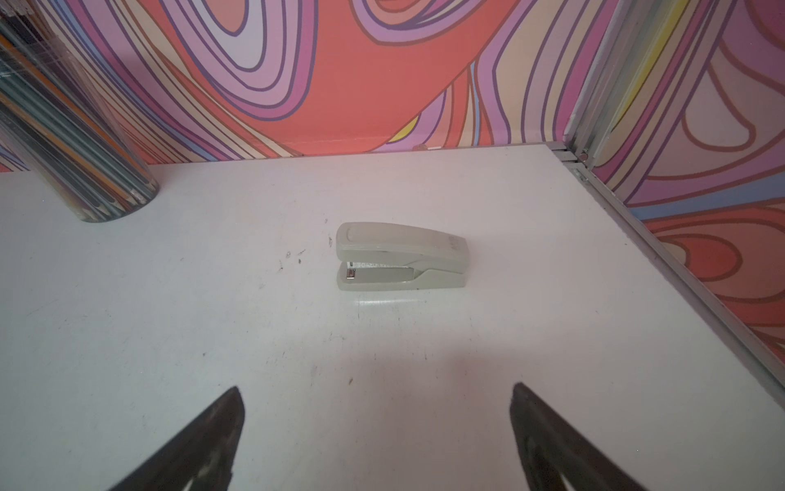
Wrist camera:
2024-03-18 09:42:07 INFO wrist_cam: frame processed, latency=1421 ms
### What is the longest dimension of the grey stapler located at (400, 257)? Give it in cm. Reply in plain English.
In real life, the grey stapler located at (400, 257) is about 10.8 cm long.

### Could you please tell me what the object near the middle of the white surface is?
It is a grey stapler.

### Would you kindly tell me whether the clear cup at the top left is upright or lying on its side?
Upright

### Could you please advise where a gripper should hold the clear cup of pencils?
Gently around its sides

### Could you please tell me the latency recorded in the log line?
1421 ms

